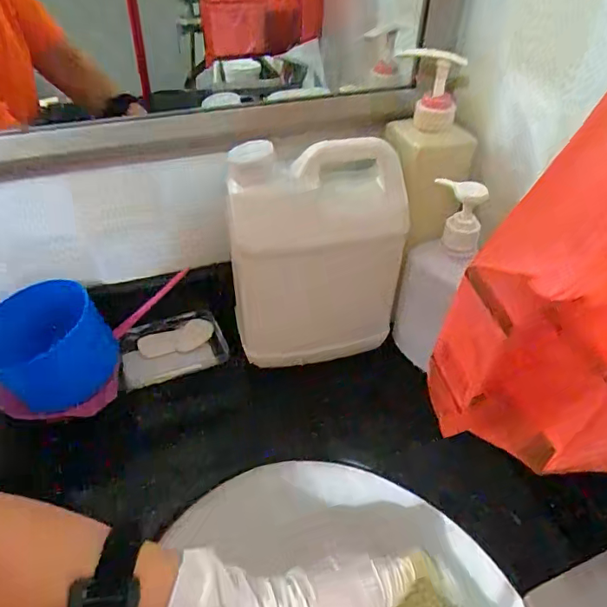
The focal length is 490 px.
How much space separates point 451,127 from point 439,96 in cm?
2.9

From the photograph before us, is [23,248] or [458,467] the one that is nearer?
[23,248]

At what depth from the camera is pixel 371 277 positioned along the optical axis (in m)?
0.440

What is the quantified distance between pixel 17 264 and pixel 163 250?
0.458 feet

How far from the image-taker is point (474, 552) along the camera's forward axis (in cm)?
41.2

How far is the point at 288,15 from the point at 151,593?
2.128 ft

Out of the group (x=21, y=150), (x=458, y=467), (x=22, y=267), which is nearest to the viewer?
(x=21, y=150)

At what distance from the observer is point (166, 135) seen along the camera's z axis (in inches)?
16.83

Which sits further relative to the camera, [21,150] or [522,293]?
[21,150]

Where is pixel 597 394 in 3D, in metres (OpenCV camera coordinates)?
(0.110, 0.034, 0.185)

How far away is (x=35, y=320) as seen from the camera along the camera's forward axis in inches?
18.48

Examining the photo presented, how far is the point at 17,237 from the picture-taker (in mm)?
458

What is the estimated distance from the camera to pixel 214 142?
450mm

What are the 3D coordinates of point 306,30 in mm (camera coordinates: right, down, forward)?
(4, -386, 697)

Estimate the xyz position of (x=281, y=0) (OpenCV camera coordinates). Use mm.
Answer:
(-27, -366, 595)

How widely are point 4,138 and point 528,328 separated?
0.400 metres

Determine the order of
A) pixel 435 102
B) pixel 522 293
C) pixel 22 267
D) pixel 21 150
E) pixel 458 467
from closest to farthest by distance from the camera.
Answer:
pixel 522 293 < pixel 21 150 < pixel 435 102 < pixel 22 267 < pixel 458 467

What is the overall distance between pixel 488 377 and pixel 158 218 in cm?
39.3

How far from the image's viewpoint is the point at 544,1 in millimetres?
375

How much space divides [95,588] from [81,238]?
12.81 inches

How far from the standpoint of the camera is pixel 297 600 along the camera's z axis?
0.301 metres

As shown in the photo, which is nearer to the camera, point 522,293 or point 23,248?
point 522,293

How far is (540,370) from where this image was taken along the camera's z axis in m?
0.197
